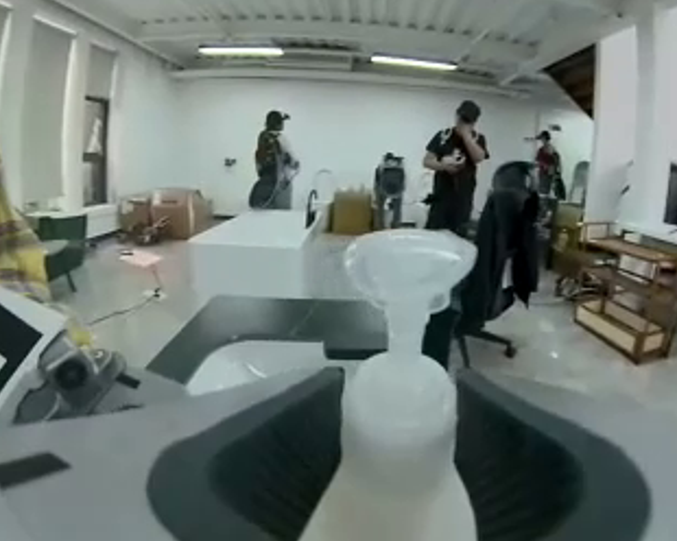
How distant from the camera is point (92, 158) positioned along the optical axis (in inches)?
161.41

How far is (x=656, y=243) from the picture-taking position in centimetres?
163.3

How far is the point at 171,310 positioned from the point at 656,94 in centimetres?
419.4

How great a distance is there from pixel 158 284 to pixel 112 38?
140.85 inches

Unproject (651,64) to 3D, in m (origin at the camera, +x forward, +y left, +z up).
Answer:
(1.528, -2.413, 1.542)

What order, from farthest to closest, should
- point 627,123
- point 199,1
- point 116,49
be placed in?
1. point 116,49
2. point 199,1
3. point 627,123

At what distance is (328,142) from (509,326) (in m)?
4.08

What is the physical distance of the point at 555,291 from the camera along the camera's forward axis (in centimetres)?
260.4

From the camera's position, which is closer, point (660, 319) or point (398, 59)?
point (660, 319)

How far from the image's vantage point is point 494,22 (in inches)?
104.92

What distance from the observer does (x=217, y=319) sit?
717mm

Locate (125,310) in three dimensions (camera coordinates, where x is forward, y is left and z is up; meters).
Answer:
(2.509, 1.690, -0.359)

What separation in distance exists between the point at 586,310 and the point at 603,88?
2.38 m

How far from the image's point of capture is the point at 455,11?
9.217 ft

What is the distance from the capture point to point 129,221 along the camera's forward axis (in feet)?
14.98

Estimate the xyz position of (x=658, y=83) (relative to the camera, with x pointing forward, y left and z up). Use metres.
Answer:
(1.544, -2.445, 1.370)

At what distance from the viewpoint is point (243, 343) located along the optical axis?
634 mm

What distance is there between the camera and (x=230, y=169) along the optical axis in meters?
5.44

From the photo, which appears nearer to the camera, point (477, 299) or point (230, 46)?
point (477, 299)

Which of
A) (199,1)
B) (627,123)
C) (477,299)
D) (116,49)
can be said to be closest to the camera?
(477,299)

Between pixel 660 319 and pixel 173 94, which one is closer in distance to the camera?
pixel 660 319

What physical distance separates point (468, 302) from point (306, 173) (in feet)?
14.12

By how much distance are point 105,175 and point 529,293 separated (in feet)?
17.82
